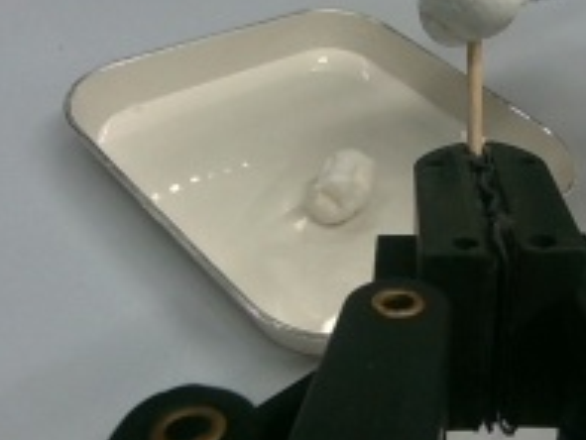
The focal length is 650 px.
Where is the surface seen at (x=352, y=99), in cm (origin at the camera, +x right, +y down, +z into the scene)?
(2.7, -5.4, 28.6)

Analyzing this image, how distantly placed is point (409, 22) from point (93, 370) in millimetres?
246

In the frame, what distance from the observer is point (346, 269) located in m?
0.216

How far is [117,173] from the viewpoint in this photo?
0.710 feet

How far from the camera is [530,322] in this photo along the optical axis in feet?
0.240

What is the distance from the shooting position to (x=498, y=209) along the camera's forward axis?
3.21 inches

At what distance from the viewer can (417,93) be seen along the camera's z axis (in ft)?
0.958

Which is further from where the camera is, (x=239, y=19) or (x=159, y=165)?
(x=239, y=19)

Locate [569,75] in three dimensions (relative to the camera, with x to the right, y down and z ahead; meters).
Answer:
(0.148, -0.078, 0.324)

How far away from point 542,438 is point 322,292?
3.10 inches

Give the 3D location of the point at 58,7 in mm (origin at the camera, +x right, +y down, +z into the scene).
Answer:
(-107, -99, 318)

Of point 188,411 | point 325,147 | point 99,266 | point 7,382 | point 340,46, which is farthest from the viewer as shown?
point 340,46

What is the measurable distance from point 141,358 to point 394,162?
0.121 metres

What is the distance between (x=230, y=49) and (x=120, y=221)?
9.8cm

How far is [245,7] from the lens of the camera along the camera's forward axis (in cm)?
33.9

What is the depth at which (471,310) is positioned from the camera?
2.93 inches

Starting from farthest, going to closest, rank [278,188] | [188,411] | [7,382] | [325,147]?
[325,147] → [278,188] → [7,382] → [188,411]

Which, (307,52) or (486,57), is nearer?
(307,52)

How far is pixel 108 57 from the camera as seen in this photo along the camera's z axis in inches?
11.51

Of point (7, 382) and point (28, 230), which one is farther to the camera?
point (28, 230)

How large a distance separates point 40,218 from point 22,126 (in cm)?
5.0

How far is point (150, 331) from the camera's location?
0.197 meters
